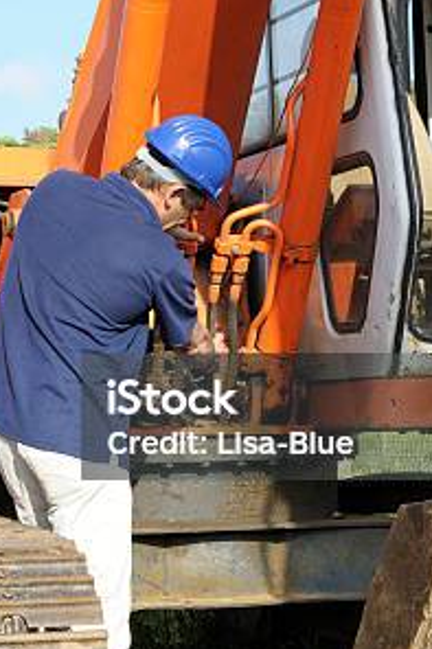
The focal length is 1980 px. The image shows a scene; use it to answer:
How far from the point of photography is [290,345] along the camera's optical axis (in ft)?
19.8

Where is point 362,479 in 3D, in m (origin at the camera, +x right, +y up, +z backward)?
(0.48, -0.50, -6.48)

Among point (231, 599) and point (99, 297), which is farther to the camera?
point (231, 599)

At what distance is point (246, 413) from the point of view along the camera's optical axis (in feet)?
19.6

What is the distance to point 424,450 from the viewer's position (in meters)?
6.64

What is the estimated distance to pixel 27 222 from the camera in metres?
5.27

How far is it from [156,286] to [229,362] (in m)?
0.88

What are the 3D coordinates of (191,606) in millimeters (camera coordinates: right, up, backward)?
(-72, -838, -5978)

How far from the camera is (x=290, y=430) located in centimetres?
597

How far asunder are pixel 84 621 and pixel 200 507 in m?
1.30

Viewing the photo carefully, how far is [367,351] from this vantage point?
6.15 metres

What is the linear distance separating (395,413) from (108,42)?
4.70ft

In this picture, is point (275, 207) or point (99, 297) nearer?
point (99, 297)

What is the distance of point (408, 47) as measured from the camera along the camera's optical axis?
7711 millimetres

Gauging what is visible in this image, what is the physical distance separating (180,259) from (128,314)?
197 millimetres

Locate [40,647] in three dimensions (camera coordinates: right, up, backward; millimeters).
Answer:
(-401, -737, -4577)

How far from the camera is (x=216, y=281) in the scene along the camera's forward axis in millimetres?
6009

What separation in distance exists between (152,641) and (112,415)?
2.62m

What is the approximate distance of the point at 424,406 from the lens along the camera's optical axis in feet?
19.9

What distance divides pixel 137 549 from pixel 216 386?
53 centimetres
